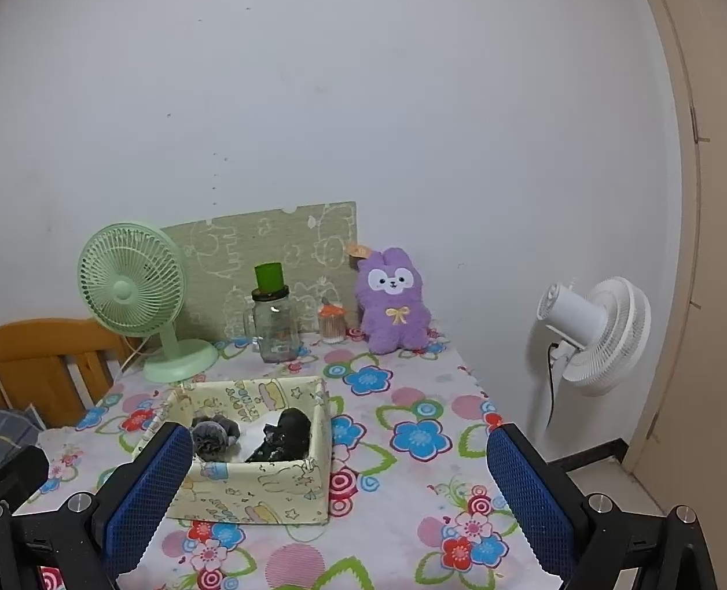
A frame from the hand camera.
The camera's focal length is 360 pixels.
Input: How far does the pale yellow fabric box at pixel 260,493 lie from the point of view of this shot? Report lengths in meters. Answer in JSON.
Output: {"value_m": 0.287}
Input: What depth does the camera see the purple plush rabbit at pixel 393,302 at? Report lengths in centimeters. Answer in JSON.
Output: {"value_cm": 67.8}
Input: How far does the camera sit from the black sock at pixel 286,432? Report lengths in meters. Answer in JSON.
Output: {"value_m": 0.341}
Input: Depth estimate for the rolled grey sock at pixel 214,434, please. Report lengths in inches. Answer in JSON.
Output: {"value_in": 12.7}
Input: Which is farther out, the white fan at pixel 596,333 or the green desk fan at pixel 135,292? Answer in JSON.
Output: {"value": "white fan"}
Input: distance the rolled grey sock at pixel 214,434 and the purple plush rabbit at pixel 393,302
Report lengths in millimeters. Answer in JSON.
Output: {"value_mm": 432}
